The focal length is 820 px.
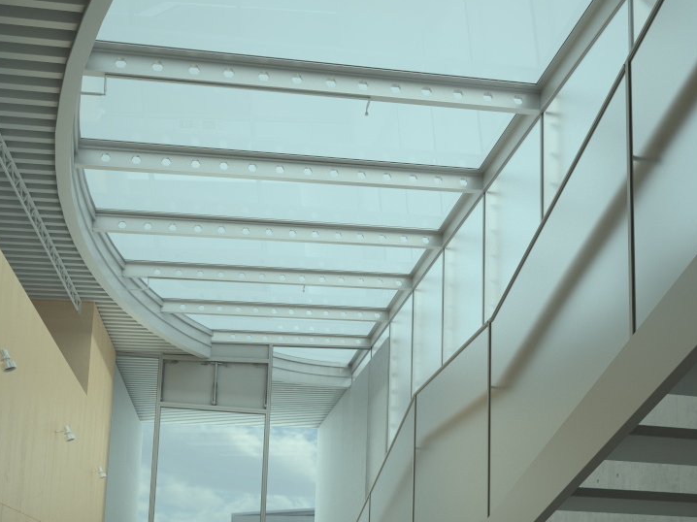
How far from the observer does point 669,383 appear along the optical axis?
2.41 meters

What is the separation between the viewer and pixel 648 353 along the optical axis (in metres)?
2.51

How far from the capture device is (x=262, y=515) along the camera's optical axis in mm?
14677

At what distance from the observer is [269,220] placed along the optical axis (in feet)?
36.9

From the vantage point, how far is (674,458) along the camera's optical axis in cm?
314

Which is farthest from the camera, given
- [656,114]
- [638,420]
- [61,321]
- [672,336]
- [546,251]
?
[61,321]

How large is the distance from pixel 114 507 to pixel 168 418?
1.88 metres

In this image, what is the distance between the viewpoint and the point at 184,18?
24.8ft

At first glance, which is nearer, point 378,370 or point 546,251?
point 546,251

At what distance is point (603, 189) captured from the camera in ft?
10.1

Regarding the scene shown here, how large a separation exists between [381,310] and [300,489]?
364 centimetres

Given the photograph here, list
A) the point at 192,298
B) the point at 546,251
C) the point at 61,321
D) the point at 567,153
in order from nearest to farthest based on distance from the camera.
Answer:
the point at 546,251
the point at 567,153
the point at 61,321
the point at 192,298

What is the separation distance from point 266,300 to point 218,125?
18.2ft

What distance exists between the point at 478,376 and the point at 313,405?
11.7 m

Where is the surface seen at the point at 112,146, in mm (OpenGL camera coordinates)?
(-2455, 1120, -9427)

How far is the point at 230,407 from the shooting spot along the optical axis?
15368mm

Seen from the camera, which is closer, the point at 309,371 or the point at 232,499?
the point at 232,499

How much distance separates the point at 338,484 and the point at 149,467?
347cm

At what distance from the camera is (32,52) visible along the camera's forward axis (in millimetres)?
7098

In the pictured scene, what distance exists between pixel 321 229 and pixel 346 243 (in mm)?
359

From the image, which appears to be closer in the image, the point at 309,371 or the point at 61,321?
the point at 61,321

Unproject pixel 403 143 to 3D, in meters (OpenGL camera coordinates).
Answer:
(0.60, 1.20, -9.46)

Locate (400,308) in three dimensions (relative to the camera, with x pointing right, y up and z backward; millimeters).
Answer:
(860, -778, -13999)
